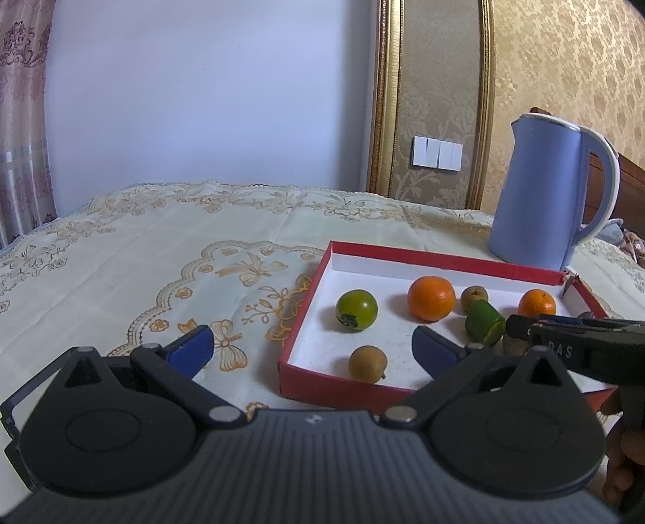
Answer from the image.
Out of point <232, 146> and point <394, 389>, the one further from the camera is point <232, 146>.
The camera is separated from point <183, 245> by 38 cm.
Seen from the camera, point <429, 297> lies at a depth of 24 cm.
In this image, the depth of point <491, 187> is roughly 93 cm.
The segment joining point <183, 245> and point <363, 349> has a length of 29 cm.
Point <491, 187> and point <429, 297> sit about 92 cm from each other.
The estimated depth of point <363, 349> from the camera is 19 cm.
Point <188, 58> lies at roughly 76 cm from the camera.
